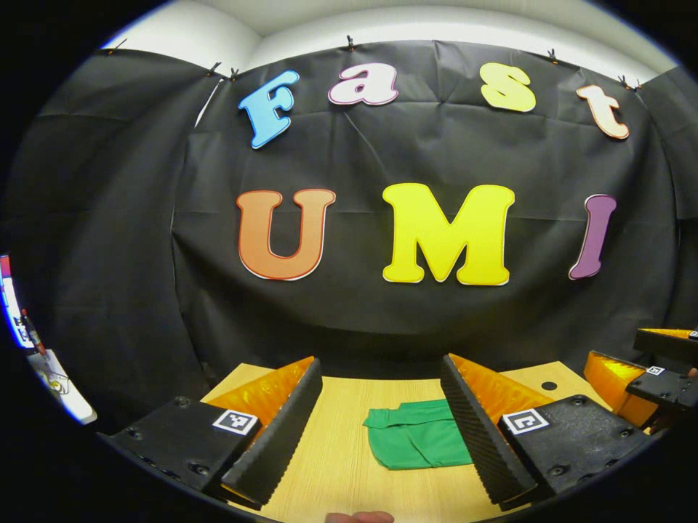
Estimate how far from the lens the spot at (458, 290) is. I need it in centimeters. About 50.8 centimeters from the camera.
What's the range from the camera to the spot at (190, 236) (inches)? I'd estimate 24.3 inches.
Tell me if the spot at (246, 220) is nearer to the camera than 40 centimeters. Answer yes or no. No
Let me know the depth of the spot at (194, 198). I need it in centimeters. Estimated at 60.8 centimeters.
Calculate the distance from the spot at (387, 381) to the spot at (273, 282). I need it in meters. The distance is about 0.424 meters.
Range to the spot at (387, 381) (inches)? I'd estimate 21.3 inches.
